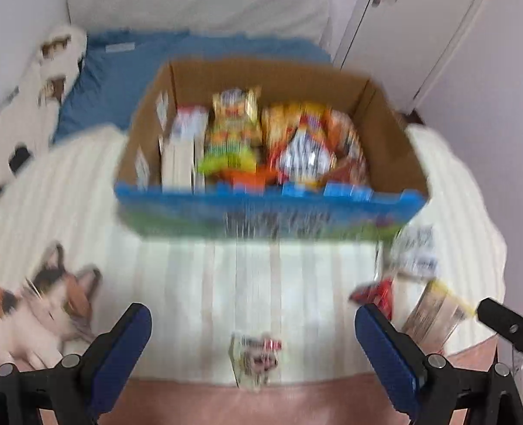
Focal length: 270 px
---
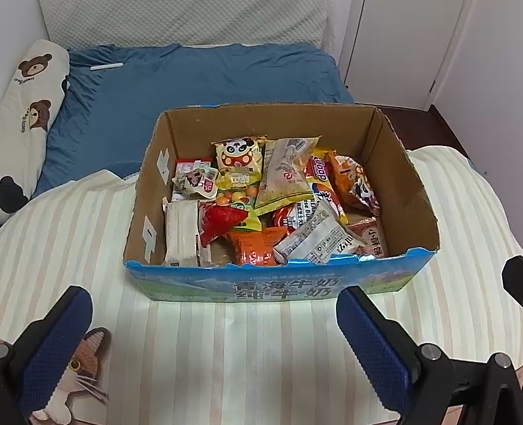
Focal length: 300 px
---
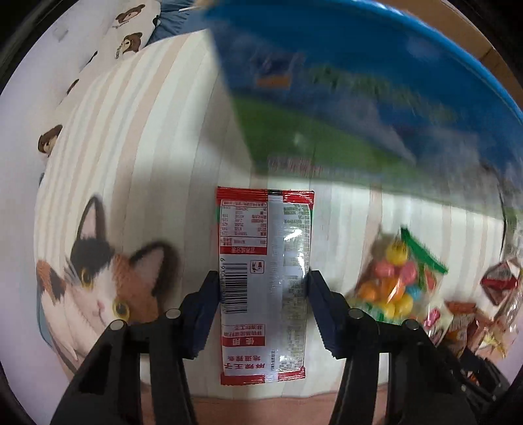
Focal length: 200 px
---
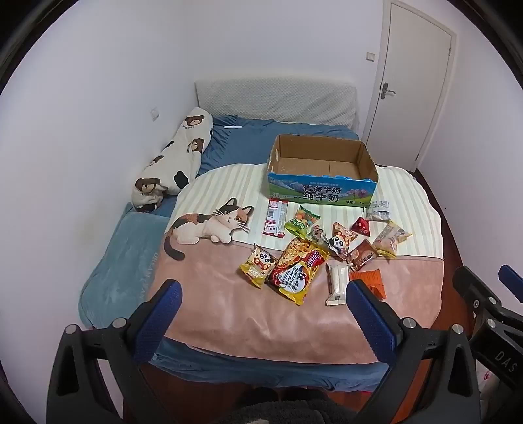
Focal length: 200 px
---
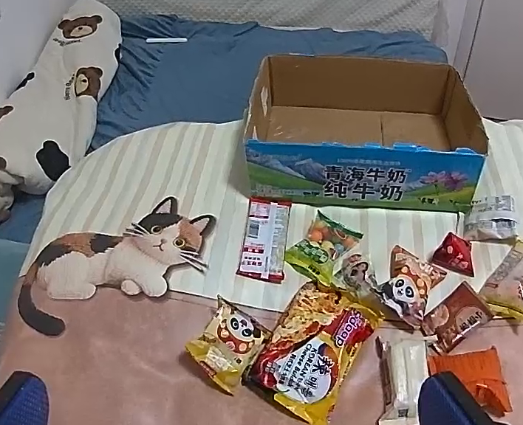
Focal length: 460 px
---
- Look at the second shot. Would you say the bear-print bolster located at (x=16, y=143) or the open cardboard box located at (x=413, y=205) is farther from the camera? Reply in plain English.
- Given the bear-print bolster located at (x=16, y=143) and the open cardboard box located at (x=413, y=205), the farther one from the lens is the bear-print bolster.
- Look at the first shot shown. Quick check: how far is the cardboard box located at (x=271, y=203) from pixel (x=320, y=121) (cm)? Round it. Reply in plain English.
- A string stretched from the cardboard box located at (x=271, y=203) to pixel (x=320, y=121) would measure 23 centimeters.
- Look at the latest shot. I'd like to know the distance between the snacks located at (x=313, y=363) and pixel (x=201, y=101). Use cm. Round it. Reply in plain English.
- Going straight from the snacks located at (x=313, y=363) to pixel (x=201, y=101) covers 110 centimeters.
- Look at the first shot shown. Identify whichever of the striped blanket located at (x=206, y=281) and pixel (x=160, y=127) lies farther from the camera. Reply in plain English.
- Between the striped blanket located at (x=206, y=281) and pixel (x=160, y=127), the one lying at greater depth is pixel (x=160, y=127).
